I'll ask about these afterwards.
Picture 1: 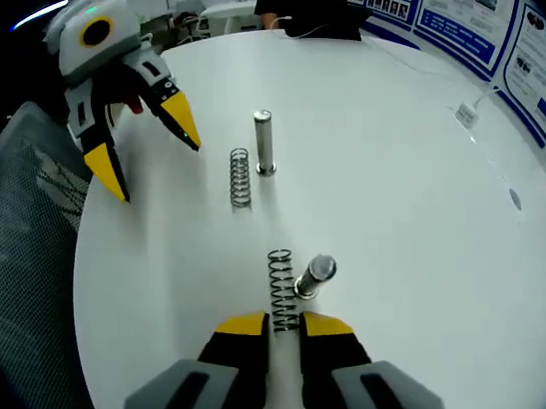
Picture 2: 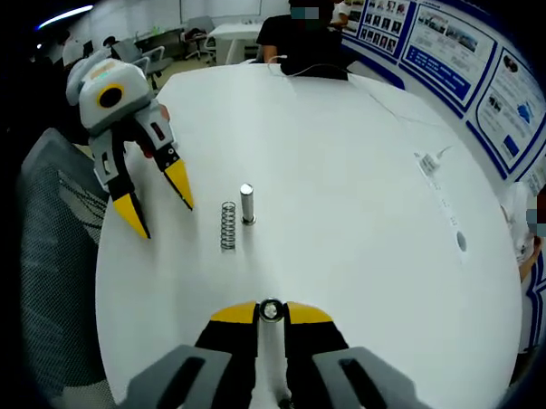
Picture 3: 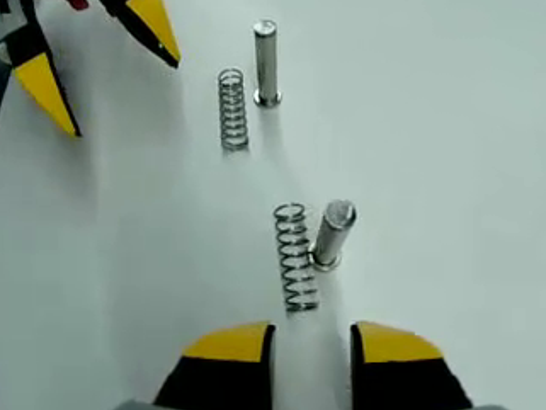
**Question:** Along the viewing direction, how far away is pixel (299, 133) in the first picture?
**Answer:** 8.0 inches.

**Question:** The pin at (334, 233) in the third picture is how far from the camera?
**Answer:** 5.0 inches.

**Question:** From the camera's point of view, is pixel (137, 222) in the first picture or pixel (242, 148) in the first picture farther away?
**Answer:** Pixel (242, 148) in the first picture.

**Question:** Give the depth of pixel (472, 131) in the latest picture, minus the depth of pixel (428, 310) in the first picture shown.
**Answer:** 3.6 inches.

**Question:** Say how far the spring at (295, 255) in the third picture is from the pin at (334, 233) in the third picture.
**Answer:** 2.0 inches.

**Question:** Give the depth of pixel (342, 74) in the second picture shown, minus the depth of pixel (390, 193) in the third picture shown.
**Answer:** 12.2 inches.

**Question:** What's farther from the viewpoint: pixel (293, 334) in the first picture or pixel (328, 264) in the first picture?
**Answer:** Pixel (293, 334) in the first picture.

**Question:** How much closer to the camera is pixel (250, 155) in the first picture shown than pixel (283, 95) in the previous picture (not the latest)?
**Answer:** 7.8 inches.

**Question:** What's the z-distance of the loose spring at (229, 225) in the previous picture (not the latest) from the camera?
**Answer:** 8.1 inches.

